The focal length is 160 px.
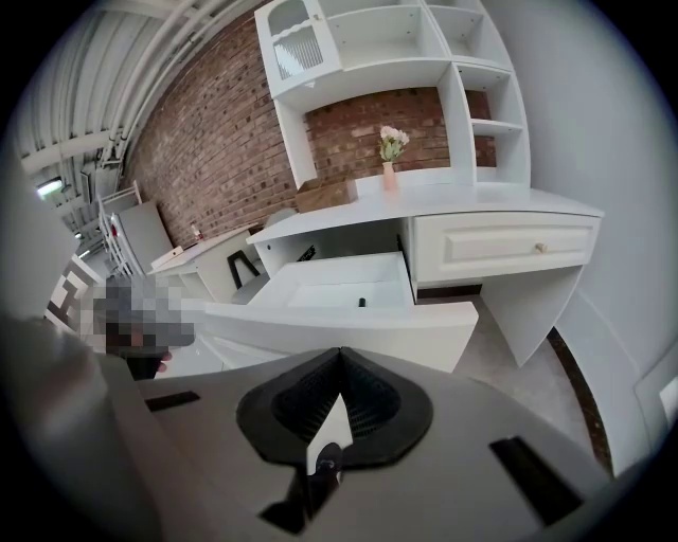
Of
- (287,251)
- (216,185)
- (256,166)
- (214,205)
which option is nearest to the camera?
(287,251)

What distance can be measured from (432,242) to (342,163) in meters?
0.767

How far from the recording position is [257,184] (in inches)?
37.66

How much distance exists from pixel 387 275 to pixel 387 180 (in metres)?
0.520

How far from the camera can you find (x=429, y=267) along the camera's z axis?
0.310 metres

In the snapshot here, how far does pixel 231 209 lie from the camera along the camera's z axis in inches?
43.14

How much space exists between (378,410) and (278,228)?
0.422 meters

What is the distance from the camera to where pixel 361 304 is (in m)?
0.360

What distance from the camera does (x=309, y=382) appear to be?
72 mm

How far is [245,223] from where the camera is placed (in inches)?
44.74

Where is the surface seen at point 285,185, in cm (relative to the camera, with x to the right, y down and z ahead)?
(-35.2, -53.6, 93.0)

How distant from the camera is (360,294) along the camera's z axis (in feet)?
1.321

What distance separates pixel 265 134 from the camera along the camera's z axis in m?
0.775

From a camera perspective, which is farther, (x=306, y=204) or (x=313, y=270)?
(x=306, y=204)

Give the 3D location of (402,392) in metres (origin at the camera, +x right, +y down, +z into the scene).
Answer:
(0.025, 0.051, 0.054)

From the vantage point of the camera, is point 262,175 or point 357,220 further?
point 262,175

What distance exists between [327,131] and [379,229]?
0.631 metres

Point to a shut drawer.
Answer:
(498, 245)
